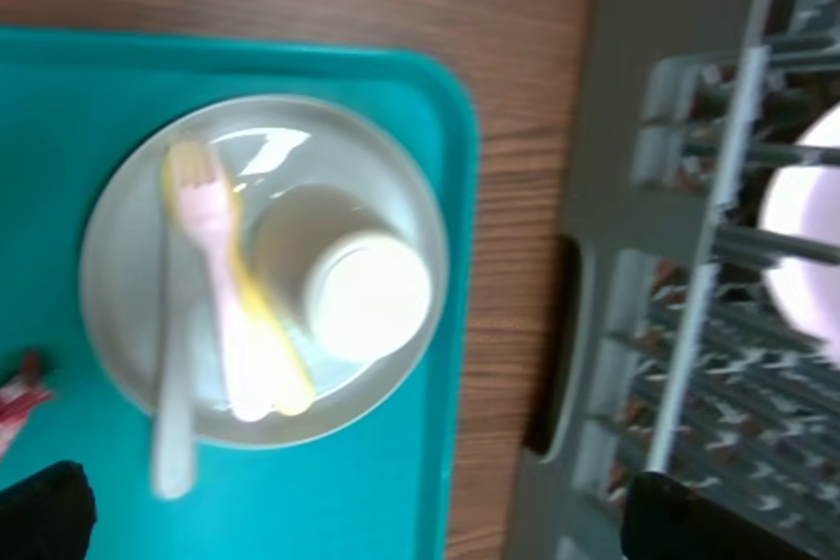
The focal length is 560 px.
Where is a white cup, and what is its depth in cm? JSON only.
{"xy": [344, 275], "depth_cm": 22.2}
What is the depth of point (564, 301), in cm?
37.0
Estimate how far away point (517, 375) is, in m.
0.378
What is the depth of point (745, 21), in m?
0.233
